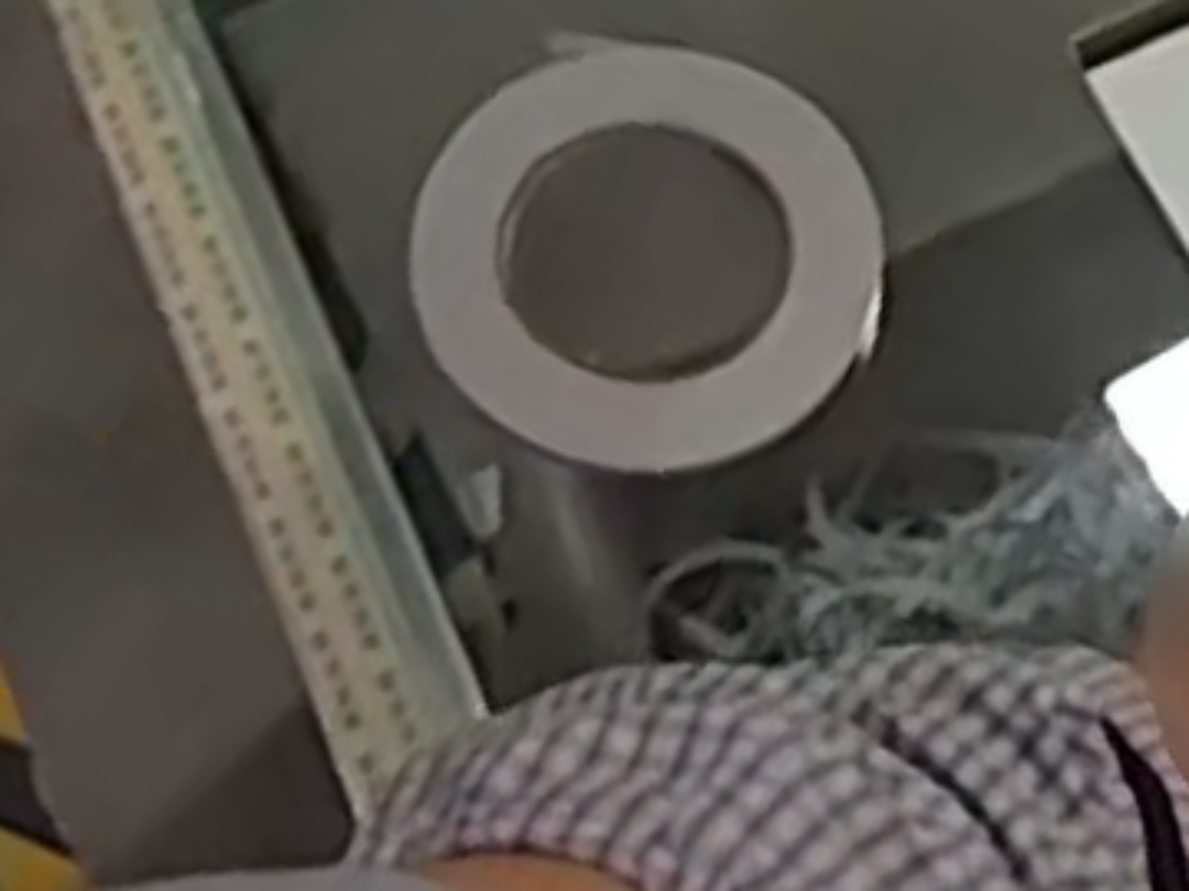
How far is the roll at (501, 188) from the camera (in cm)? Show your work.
Edges: (408, 258), (887, 258)
Actual size ≈ 13.2 cm
Size in pixels = 887 − 408 = 479 px
Focal length ≈ 2400 px
Distance = focal length × actual size / size in pixels = 2400 × 13.2 / 479 = 66.1 cm
